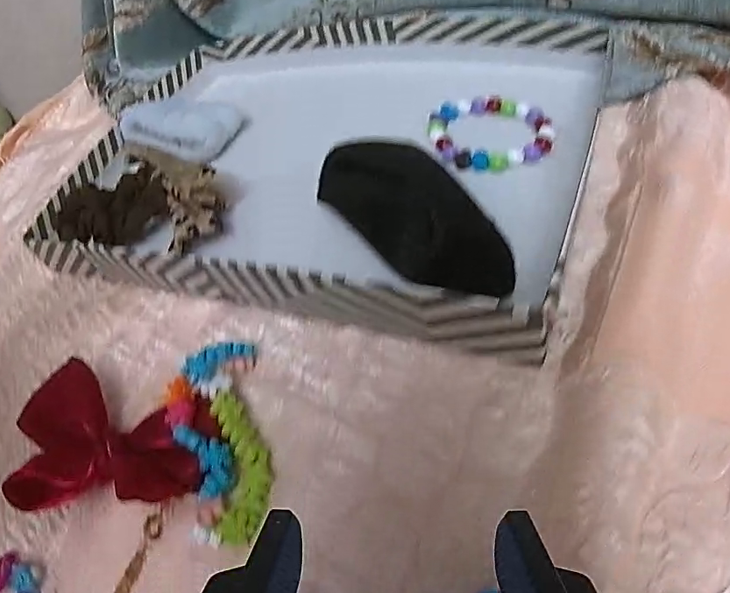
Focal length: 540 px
### The surface at (605, 257) and the surface at (152, 241): which of them is farther from the lens?
surface at (152, 241)

### 11 inches — is the surface at (118, 549) closer than that to the camera?
yes

### The surface at (20, 249) — depth? Give it in inches. Just the number.
13.7

### What distance is there between the surface at (118, 549) and the surface at (605, 257)? Give it in inches. Just the number.
9.2

### Say the depth of the surface at (657, 473). Give it in inches. Just the number.
5.8

### Give the depth of the surface at (131, 81) relative to the camera. Give it in inches. Just the number.
18.4

### 5 inches: is the surface at (81, 431) farther than that from the camera?
yes

